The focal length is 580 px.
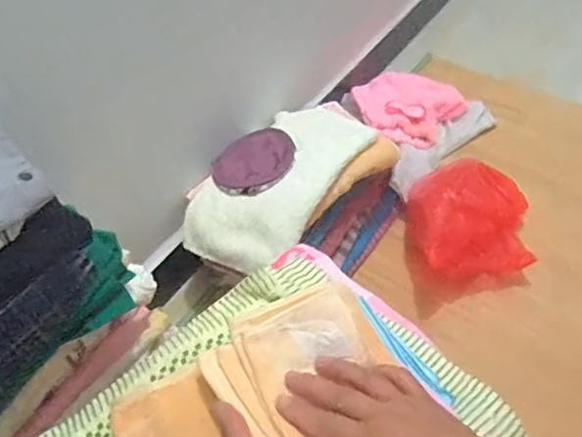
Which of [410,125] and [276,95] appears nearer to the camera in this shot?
[410,125]

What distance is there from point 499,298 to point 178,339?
584 millimetres

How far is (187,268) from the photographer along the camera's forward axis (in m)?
1.017

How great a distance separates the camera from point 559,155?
4.059 ft

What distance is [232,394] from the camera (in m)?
0.434

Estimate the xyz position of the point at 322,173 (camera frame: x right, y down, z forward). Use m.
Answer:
(0.048, -0.067, 0.867)

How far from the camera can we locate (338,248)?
0.949 metres

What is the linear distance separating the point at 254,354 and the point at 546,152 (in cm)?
102.2

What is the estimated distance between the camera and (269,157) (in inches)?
35.92

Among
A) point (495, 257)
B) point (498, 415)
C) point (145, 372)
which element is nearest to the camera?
point (498, 415)

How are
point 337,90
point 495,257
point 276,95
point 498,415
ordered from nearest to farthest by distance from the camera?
1. point 498,415
2. point 495,257
3. point 337,90
4. point 276,95

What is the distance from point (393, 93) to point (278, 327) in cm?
81.7

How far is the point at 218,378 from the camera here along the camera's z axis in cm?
44.1

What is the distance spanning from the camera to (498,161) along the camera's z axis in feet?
4.209

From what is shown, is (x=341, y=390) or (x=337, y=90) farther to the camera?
(x=337, y=90)

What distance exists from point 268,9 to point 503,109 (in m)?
0.588

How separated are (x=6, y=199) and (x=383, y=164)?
1.929ft

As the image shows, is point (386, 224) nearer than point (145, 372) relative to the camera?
No

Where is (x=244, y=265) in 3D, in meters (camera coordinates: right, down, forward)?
(-0.070, 0.070, 0.866)

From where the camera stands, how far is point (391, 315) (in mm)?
611

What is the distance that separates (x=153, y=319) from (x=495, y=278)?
554 mm

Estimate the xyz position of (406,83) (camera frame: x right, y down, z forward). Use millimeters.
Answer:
(242, -283, 1210)

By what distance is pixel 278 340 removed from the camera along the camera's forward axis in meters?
0.463
